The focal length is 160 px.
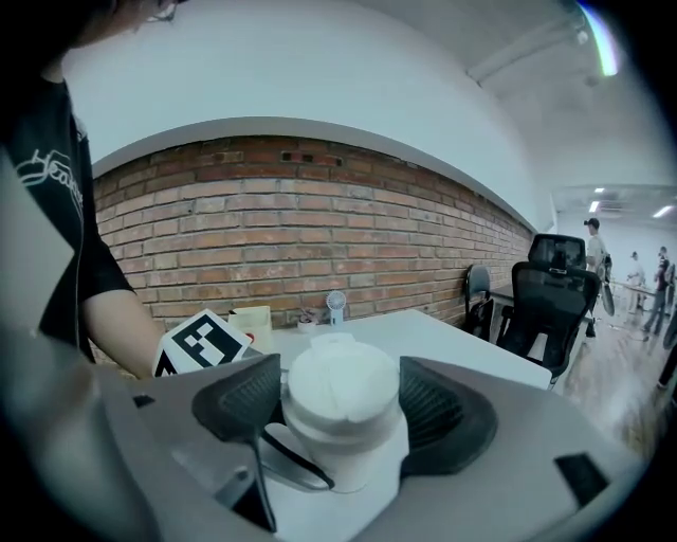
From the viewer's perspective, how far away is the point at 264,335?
1.321 feet

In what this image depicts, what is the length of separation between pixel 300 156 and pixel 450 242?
0.822 m

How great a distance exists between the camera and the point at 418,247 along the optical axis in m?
0.686

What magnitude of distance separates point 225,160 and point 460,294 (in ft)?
4.334

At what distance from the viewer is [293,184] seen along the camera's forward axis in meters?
0.492

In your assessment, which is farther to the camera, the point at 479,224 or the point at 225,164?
the point at 479,224

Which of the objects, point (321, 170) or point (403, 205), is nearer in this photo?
point (321, 170)

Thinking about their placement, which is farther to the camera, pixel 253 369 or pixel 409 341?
pixel 409 341

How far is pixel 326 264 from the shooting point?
56.6 centimetres

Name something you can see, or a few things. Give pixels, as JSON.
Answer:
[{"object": "lid", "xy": [341, 386]}]

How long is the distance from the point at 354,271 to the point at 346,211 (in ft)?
0.745

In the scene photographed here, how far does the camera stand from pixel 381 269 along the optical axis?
638 millimetres

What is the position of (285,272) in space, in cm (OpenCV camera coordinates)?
(-18.3, -1.1, 52.7)

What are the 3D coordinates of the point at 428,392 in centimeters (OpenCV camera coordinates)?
(4.0, 5.2, 5.6)

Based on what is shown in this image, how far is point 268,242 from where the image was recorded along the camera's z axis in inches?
19.56

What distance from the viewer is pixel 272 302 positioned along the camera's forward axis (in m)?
0.526

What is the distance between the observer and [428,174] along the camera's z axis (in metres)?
0.657

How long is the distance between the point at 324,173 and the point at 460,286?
37.68 inches
